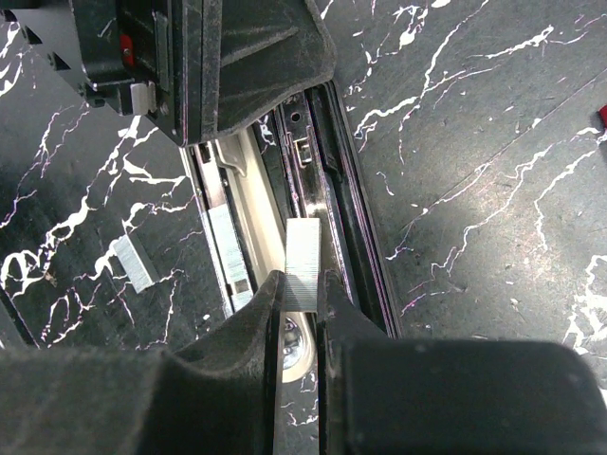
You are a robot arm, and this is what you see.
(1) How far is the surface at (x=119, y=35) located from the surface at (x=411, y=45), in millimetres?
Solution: About 130 millimetres.
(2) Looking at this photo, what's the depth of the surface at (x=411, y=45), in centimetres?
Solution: About 18.6 centimetres.
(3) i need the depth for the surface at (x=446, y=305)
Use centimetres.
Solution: About 18.2 centimetres.
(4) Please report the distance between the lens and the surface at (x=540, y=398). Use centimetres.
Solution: About 3.0 centimetres.
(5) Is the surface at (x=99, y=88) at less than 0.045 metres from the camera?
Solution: No.
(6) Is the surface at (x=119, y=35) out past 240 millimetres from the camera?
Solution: No.
